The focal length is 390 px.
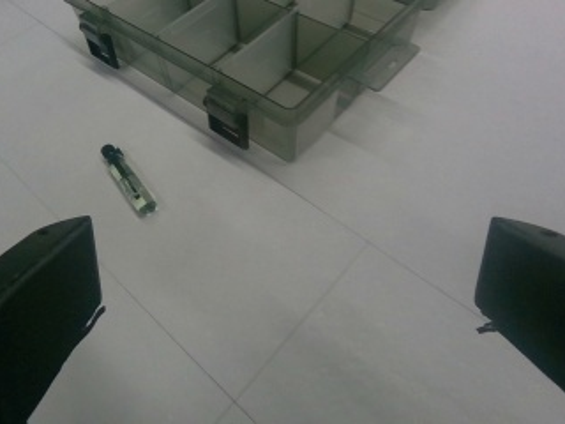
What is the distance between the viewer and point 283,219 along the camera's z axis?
0.193 meters

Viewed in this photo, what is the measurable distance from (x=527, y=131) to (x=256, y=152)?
149 mm

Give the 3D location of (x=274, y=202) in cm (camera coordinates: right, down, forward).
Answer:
(-0.4, -0.5, 19.8)

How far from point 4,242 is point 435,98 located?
253 mm

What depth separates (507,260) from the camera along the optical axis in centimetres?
8.6

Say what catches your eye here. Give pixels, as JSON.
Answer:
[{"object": "small clear black-capped vial", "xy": [128, 179]}]

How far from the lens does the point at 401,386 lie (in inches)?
6.09

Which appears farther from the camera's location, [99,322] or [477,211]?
[477,211]

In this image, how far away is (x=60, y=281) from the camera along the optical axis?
7.0 cm

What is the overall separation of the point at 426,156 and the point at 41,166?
217mm

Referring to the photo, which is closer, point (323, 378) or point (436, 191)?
point (323, 378)

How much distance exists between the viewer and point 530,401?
0.501 feet

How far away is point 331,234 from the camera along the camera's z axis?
189 mm

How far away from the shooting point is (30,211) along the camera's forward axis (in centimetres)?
19.6

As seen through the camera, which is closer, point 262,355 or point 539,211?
point 262,355

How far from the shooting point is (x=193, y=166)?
0.211 m

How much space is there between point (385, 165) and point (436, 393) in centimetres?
11.1

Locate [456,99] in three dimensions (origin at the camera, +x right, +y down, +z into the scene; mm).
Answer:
(102, -66, 234)
